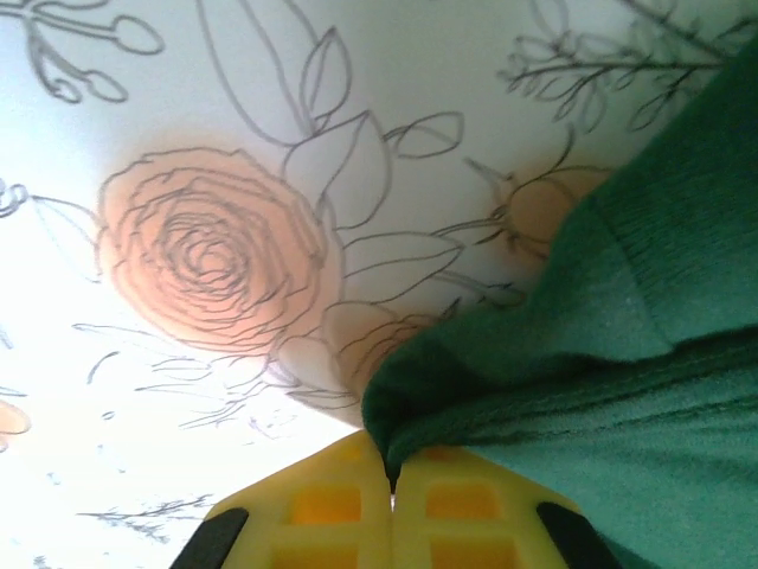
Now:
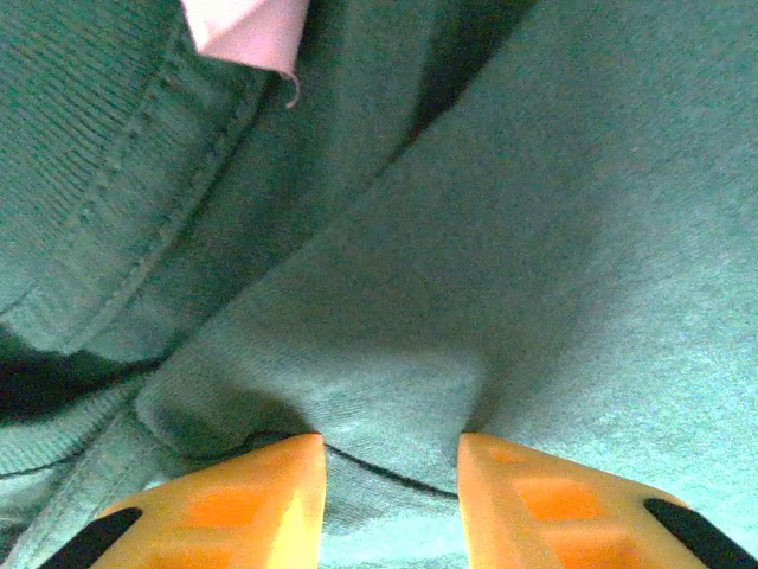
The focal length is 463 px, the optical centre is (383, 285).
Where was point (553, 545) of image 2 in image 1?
on the gripper
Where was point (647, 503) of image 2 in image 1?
on the gripper
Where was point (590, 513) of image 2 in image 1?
on the gripper
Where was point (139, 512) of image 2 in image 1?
on the gripper
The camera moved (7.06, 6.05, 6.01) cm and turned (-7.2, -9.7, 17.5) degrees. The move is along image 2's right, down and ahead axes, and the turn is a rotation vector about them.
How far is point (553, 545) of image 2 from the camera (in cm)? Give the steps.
In image 1: it moves with the camera, so can't triangulate
Depth: about 5.6 cm
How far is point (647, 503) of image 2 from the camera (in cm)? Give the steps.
In image 1: it moves with the camera, so can't triangulate
Depth: about 6.3 cm
